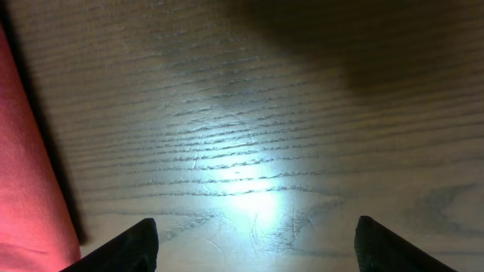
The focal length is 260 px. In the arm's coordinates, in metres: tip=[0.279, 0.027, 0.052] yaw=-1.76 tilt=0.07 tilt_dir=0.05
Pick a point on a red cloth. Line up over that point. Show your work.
Red cloth: at (40, 251)
Where the gripper would land: (256, 162)
Gap right in the picture ≈ -0.155 m
Gap up in the picture ≈ -0.072 m
Picture right, in the arm's axes = (cos(yaw), sin(yaw)) = (cos(-1.76), sin(-1.76)) = (-0.188, -0.982)
Picture up, in the arm's axes = (-sin(yaw), cos(yaw)) = (0.982, -0.188)
Move = gap right × picture right + gap up × picture up = -0.155 × (-0.188, -0.982) + (-0.072) × (0.982, -0.188) = (-0.042, 0.166) m
Target = tip + move = (0.279, 0.027) + (-0.042, 0.166) = (0.237, 0.193) m
Length of the move = √((-0.042)² + 0.166²) = 0.171 m
Lined up already (within 0.02 m)? 0.171 ≥ 0.02, so no
